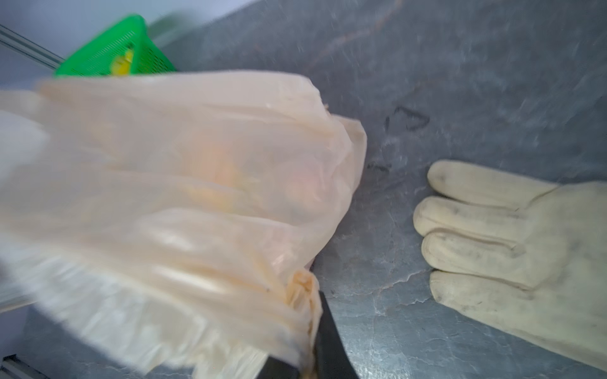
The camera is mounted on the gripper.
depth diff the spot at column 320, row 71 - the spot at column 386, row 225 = 8.4 cm
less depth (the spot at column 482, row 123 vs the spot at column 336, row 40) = the spot at column 482, row 123
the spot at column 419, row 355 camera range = 20.6 cm
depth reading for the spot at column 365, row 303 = 23.4 cm
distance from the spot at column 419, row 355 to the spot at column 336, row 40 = 38.8 cm
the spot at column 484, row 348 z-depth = 19.0 cm
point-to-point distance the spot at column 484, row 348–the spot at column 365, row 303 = 10.5 cm
